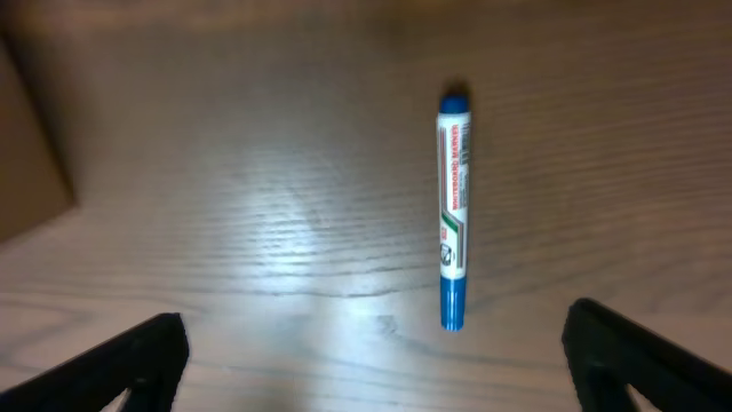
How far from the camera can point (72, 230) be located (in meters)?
0.24

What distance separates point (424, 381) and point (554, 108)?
0.20 metres

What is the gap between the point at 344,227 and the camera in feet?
0.73

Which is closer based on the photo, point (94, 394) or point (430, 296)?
point (94, 394)

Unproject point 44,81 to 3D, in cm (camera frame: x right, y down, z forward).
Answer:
(-17.8, -6.8, 20.5)

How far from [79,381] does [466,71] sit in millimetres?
184

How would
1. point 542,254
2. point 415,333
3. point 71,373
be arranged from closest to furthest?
point 71,373
point 542,254
point 415,333

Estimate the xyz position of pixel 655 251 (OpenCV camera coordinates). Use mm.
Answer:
(168, 27, 211)

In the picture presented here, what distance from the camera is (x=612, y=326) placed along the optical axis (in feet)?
0.25

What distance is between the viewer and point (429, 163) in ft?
0.67

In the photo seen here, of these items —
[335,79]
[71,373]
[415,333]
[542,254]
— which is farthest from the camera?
[415,333]

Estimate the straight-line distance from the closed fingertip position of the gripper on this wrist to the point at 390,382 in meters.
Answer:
0.20

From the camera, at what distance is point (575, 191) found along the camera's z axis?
0.663 ft

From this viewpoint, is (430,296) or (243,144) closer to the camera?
(243,144)

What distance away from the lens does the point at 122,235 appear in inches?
9.44

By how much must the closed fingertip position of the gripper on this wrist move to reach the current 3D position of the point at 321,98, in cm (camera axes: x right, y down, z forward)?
(-2.1, -9.0, 10.1)

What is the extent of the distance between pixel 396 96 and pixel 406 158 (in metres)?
0.03

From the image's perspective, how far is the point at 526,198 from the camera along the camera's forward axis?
20.6cm

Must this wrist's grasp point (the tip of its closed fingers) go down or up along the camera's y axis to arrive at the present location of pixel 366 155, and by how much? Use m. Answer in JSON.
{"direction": "up", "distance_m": 0.062}

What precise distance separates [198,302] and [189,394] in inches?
3.68

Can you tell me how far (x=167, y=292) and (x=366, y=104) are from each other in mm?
187

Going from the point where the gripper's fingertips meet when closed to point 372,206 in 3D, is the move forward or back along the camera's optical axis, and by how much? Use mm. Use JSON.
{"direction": "forward", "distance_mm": 121}

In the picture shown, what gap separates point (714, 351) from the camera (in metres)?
0.23

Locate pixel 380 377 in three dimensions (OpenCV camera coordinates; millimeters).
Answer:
(13, 124, 267)

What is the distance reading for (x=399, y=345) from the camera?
0.25 metres

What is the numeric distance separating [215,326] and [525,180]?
22.6 cm

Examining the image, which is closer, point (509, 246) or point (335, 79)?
point (335, 79)
